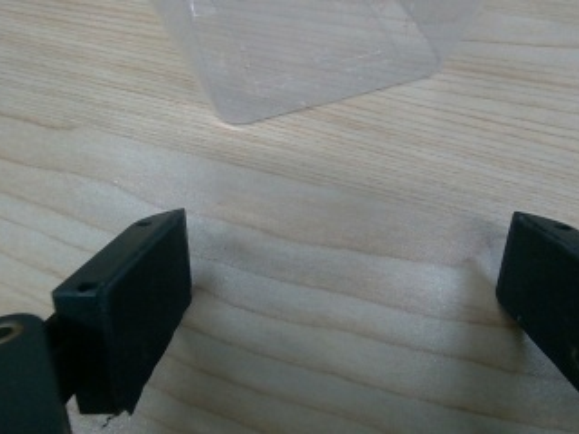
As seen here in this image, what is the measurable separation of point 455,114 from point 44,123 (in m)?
0.135

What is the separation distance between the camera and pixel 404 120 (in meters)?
0.126

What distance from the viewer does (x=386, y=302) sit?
0.326 feet

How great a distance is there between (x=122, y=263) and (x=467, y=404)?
80 millimetres

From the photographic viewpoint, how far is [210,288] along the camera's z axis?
103 millimetres

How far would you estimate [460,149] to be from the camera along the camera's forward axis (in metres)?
0.120

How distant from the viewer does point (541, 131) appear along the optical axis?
122 millimetres

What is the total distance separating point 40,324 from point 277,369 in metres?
0.052

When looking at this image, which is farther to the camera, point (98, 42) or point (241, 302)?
point (98, 42)

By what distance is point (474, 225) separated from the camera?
10.8 cm

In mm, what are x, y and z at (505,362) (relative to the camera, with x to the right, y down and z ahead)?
(52, 35, 91)

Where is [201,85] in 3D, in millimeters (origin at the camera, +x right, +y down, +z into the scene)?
(-30, -45, 137)

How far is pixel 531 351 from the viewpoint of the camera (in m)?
0.092

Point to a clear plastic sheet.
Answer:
[321,55]

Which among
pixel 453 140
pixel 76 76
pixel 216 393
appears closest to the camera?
pixel 216 393

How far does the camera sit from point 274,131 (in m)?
0.127

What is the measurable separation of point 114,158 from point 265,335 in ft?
0.240
